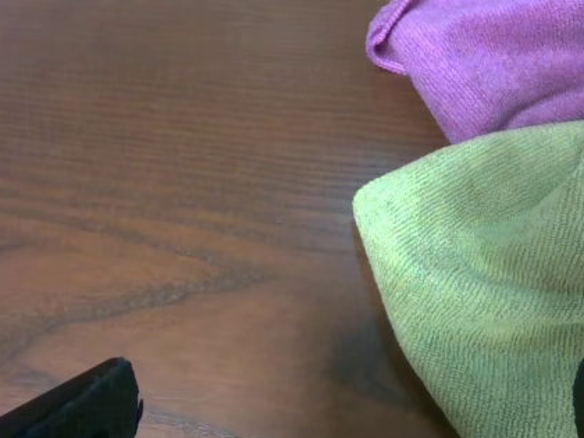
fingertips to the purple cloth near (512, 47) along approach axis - 16 cm
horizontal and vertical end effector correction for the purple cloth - right by 8 cm and up by 6 cm
